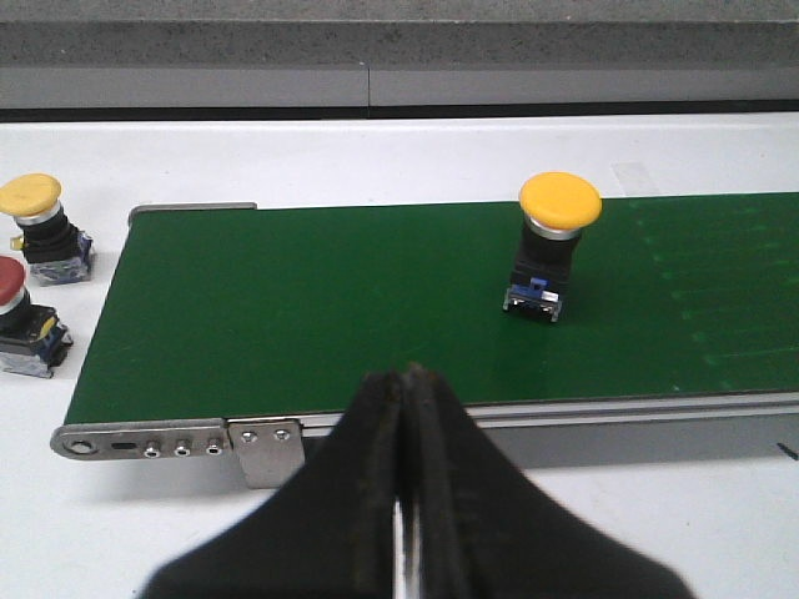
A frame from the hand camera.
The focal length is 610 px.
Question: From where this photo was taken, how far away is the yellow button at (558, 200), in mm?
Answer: 302 mm

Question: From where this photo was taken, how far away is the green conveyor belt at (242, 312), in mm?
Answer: 335 mm

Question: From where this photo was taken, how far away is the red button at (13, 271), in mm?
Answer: 343 mm

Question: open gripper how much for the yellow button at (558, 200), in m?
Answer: 0.039 m

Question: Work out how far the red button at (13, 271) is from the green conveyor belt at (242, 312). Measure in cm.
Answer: 13.1 cm

